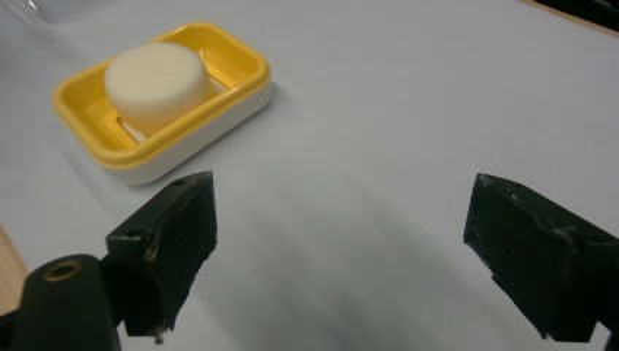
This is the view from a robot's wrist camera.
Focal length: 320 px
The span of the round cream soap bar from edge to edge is 2.4 inches.
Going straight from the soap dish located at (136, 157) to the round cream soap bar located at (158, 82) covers 2.0 inches.
